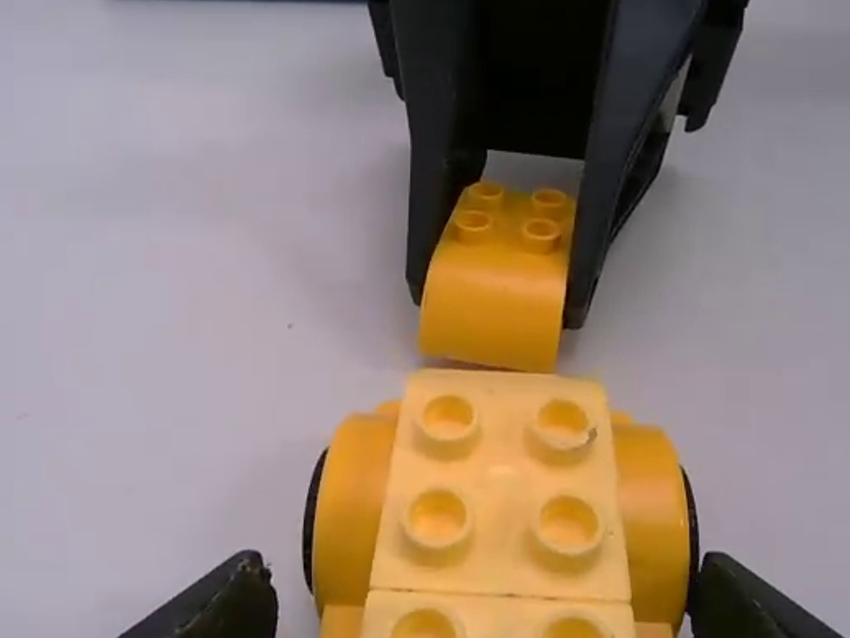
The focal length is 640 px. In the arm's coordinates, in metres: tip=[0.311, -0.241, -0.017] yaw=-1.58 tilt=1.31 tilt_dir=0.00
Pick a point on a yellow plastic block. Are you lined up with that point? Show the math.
Yellow plastic block: at (496, 284)
Going straight down, the gripper lands at: (478, 587)
Offset right in the picture ≈ 0.004 m
Offset up in the picture ≈ 0.070 m
Picture right, in the arm's axes = (cos(yaw), sin(yaw)) = (cos(-1.58), sin(-1.58)) = (-0.009, -1.000)
Picture up, in the arm's axes = (-sin(yaw), cos(yaw)) = (1.000, -0.009)
Move = offset right × picture right + offset up × picture up = 0.004 × (-0.009, -1.000) + 0.070 × (1.000, -0.009) = (0.070, -0.005) m
New position = tip + move = (0.311, -0.241) + (0.070, -0.005) = (0.381, -0.246) m
Distance to move = √(0.070² + (-0.005)²) = 0.070 m
Lined up (within 0.02 m)? 0.070 ≥ 0.02, so no
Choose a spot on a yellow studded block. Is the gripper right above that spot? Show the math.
Yellow studded block: at (502, 473)
Going straight down, the gripper lands at: (478, 587)
Offset right in the picture ≈ 0.004 m
Offset up in the picture ≈ 0.006 m
Picture right, in the arm's axes = (cos(yaw), sin(yaw)) = (cos(-1.58), sin(-1.58)) = (-0.009, -1.000)
Picture up, in the arm's axes = (-sin(yaw), cos(yaw)) = (1.000, -0.009)
Move = offset right × picture right + offset up × picture up = 0.004 × (-0.009, -1.000) + 0.006 × (1.000, -0.009) = (0.006, -0.004) m
New position = tip + move = (0.311, -0.241) + (0.006, -0.004) = (0.317, -0.245) m
Distance to move = √(0.006² + (-0.004)²) = 0.007 m
Lined up (within 0.02 m)? 0.007 < 0.02, so yes
